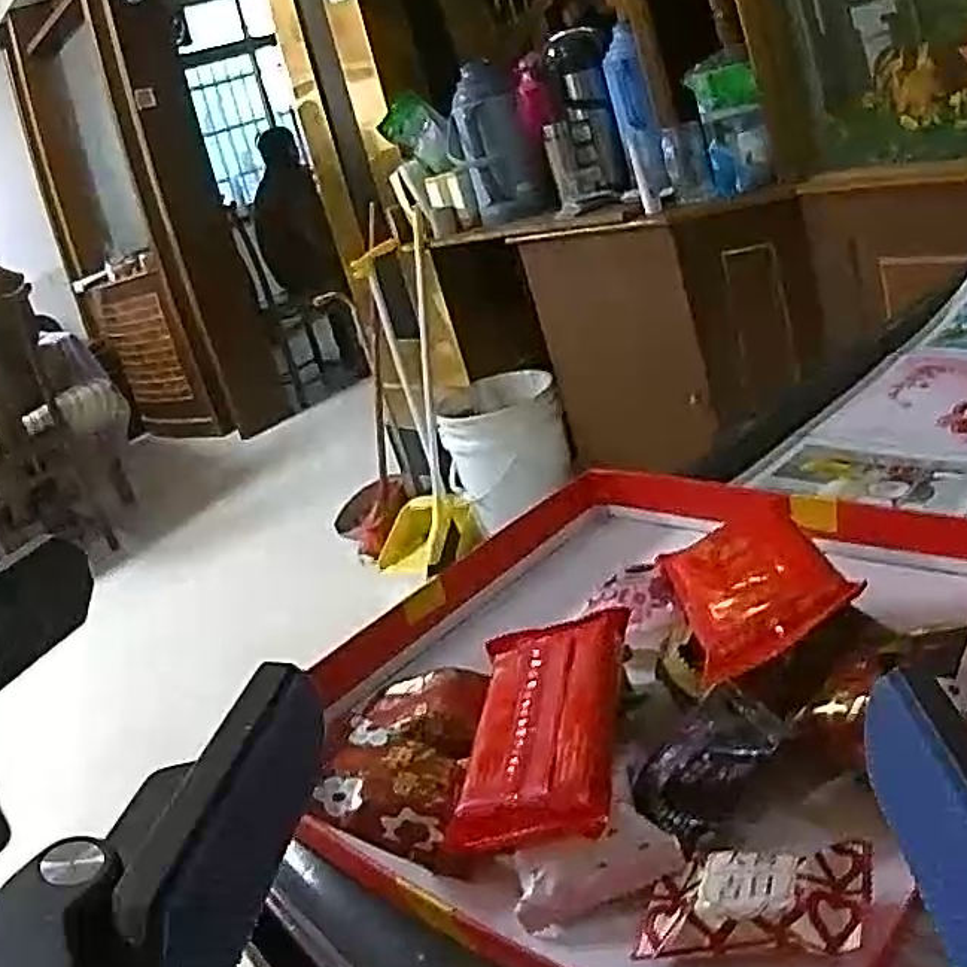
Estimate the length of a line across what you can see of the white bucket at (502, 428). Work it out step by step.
True size ≈ 28.1 cm
Opposite edges: (455, 469), (562, 424)
Size in the image = √((562 - 455)² + (469 - 424)²) = 116 px
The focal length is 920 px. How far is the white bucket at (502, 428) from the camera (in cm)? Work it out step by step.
Distance = focal length · true size / size in the image = 920 · 28.1 / 116 = 222.9 cm
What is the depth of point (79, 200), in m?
4.345
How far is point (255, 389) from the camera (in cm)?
379.9
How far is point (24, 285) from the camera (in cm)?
264.5
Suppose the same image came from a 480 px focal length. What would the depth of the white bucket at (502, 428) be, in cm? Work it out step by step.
Distance = focal length · true size / size in the image = 480 · 28.1 / 116 = 116.3 cm
